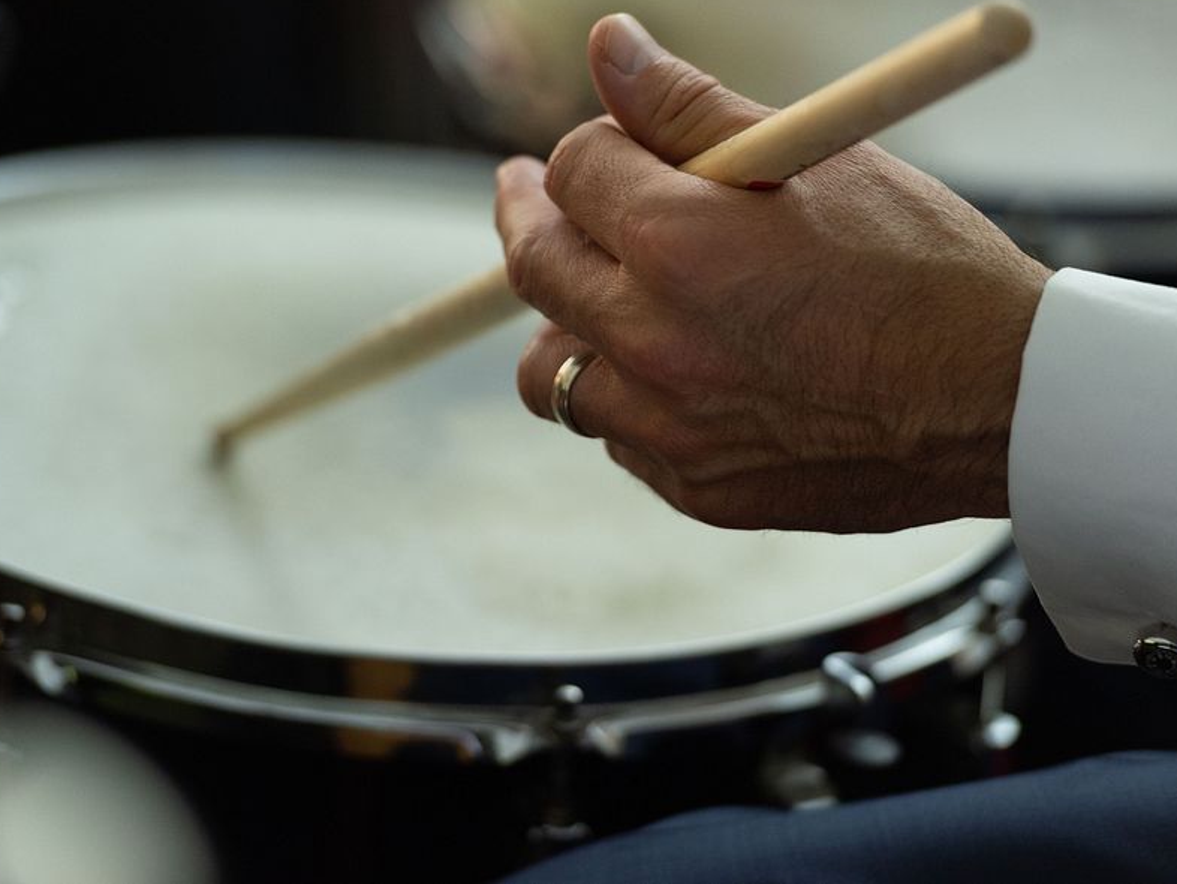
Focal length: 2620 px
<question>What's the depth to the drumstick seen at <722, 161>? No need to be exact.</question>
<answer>About 29 in from the camera.</answer>
